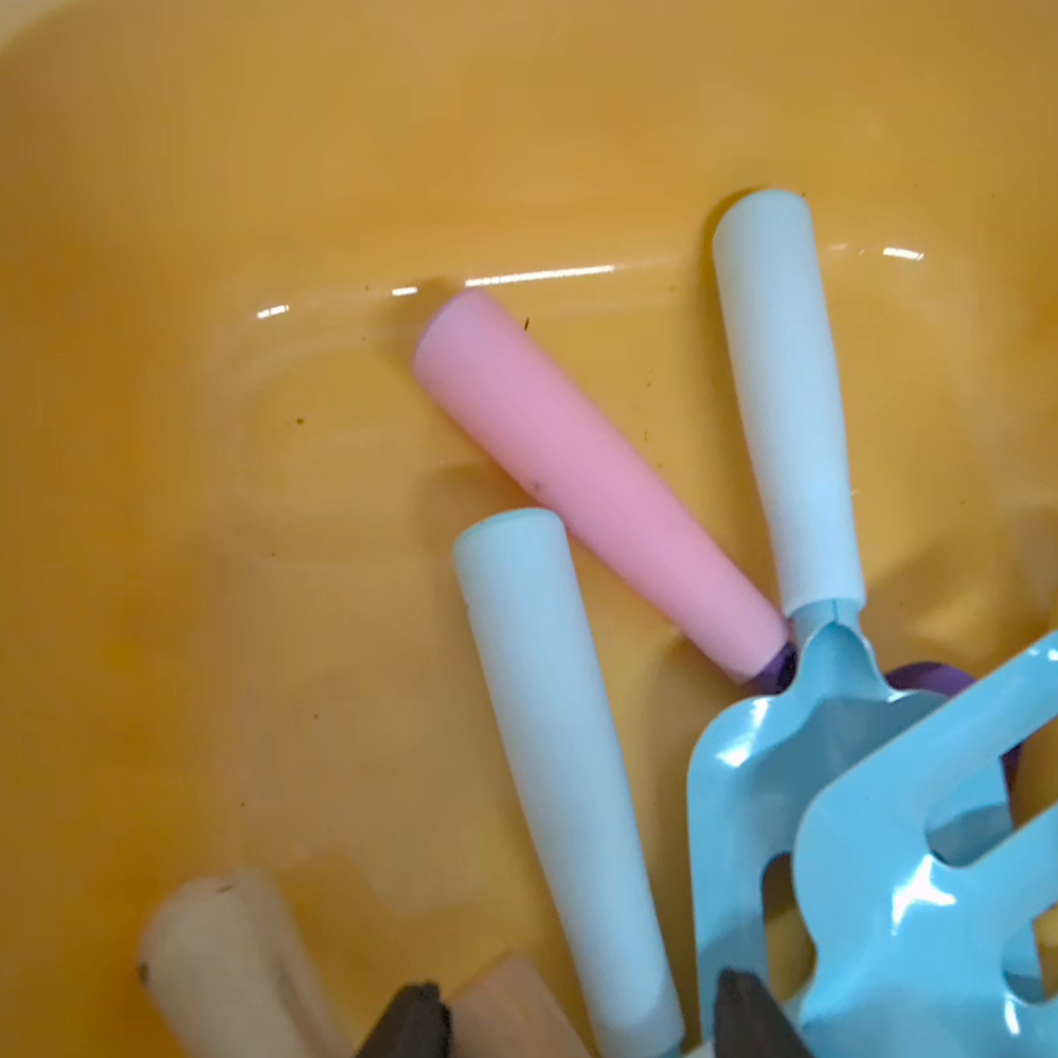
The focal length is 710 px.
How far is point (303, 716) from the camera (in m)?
0.144
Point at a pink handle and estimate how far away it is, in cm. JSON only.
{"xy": [487, 374], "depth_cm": 13.6}
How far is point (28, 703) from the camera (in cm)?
10.5
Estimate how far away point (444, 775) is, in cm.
14.7
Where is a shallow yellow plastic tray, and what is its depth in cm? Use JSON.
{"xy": [156, 679], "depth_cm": 13.5}
